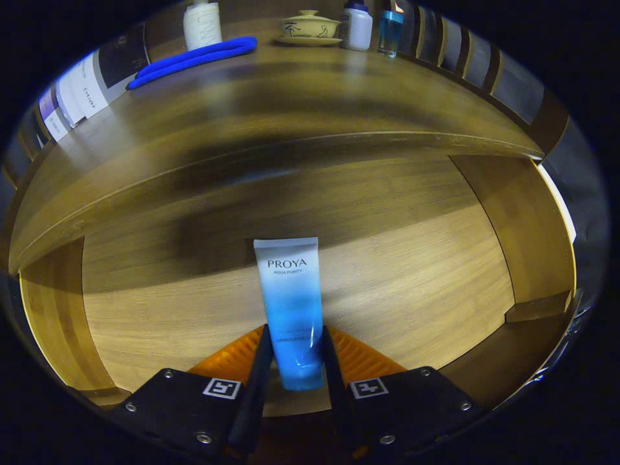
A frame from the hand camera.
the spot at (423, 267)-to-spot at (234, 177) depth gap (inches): 1.0
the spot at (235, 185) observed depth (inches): 7.1
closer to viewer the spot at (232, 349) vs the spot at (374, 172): spot at (232, 349)
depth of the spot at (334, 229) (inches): 6.7
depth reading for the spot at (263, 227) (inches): 6.6
